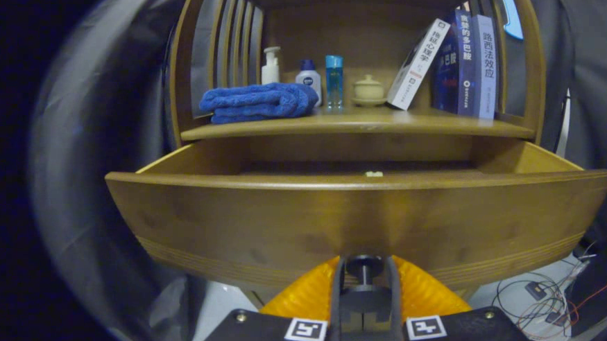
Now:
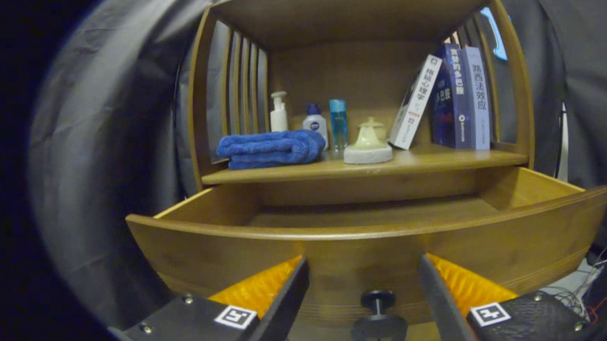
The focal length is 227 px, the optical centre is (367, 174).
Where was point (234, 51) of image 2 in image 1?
[228, 9]
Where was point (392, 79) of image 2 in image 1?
[395, 42]
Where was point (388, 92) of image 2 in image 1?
[390, 54]
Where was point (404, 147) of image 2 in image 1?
[402, 107]
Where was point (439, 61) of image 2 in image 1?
[447, 25]
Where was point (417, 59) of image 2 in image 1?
[424, 24]
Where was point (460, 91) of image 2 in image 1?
[467, 57]
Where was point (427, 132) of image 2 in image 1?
[428, 96]
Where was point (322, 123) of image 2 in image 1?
[317, 79]
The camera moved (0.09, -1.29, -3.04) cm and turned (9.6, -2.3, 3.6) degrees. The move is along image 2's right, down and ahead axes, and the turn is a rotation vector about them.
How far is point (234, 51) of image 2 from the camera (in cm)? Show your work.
Same point in image 1: (228, 9)
Lens distortion: too large to triangulate
Depth by eye ≈ 38.6 cm
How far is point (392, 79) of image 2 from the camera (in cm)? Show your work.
Same point in image 1: (395, 42)
Lens distortion: too large to triangulate
Depth by eye ≈ 60.6 cm
